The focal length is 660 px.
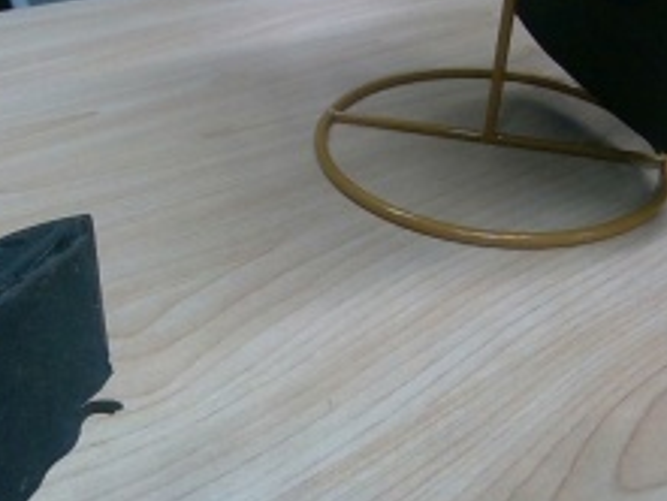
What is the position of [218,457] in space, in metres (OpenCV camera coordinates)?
(-0.029, 0.053, 0.171)

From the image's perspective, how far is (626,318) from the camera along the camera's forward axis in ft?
0.68

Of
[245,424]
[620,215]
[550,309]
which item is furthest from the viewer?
[620,215]

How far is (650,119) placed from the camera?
0.805 feet

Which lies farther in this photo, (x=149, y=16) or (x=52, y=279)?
(x=149, y=16)

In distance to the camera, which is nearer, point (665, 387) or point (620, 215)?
point (665, 387)

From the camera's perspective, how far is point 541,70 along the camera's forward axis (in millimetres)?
366

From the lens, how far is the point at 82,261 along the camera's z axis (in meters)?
0.09

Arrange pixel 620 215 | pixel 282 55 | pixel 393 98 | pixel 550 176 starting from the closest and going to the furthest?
pixel 620 215 < pixel 550 176 < pixel 393 98 < pixel 282 55

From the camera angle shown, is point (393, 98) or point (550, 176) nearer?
point (550, 176)

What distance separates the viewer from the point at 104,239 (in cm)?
24.6

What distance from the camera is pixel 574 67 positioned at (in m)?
0.29

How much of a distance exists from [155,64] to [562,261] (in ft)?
0.86

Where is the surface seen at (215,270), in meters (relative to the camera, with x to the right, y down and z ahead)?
(-0.041, 0.007, 0.231)

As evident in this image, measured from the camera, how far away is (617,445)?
0.560 feet

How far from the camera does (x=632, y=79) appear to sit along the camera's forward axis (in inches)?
9.48

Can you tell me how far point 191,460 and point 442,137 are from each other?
0.19 m

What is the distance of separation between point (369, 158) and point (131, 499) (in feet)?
0.57

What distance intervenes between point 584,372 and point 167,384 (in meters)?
0.12

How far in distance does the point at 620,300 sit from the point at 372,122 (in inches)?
5.74

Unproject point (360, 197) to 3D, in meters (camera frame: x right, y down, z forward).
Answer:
(0.011, -0.021, 0.258)

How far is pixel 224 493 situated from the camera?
0.534 feet

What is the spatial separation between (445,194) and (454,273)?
4.8 centimetres
